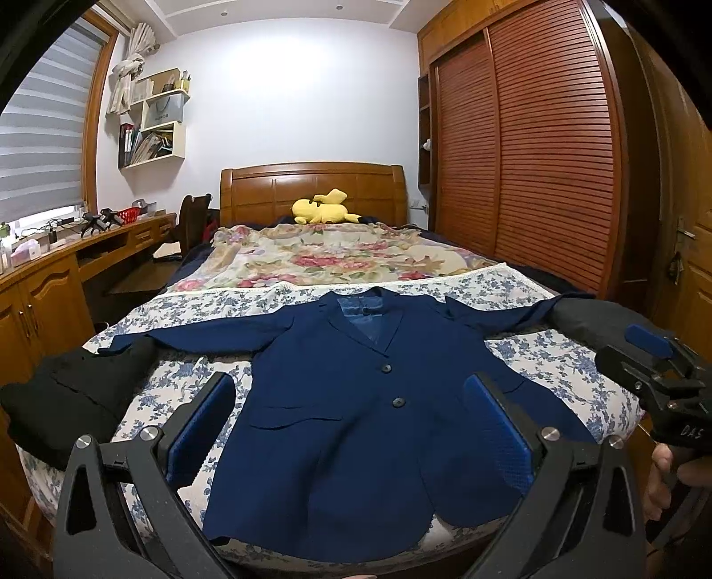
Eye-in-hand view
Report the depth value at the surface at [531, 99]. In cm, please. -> Approximately 72.5 cm
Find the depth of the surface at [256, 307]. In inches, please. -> Approximately 27.1 in
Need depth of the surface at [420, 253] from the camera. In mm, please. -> Approximately 1238 mm
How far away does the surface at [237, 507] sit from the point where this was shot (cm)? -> Approximately 19.5 cm
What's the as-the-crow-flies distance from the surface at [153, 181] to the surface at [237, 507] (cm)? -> Approximately 233.4 cm
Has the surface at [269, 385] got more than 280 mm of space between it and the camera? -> Yes
